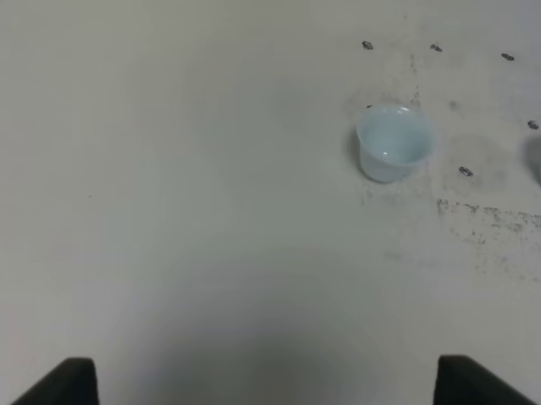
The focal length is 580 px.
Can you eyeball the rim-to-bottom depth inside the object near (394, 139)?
0.028 m
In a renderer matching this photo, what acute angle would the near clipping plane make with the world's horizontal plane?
39°
